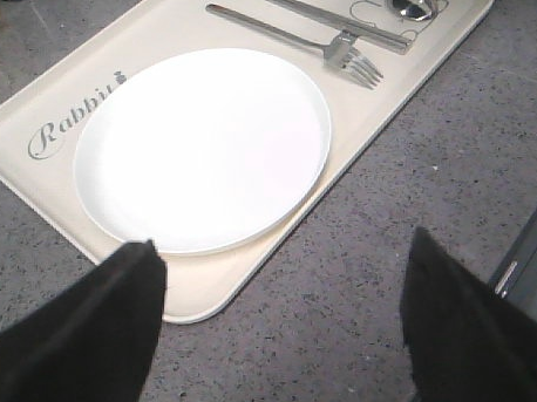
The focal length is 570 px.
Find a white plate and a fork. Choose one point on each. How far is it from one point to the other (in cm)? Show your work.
White plate: at (208, 145), depth ≈ 42.0 cm
Fork: at (344, 58), depth ≈ 44.5 cm
Gap in the image plane ≈ 12.3 cm
Depth gap = 44.5 - 42.0 = 2.5 cm
Distance = √(gap in the image plane² + depth gap²) = √(12.3² + 2.5²) = 12.6 cm
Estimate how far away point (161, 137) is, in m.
0.43
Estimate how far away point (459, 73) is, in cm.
43.7
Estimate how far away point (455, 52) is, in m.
0.45
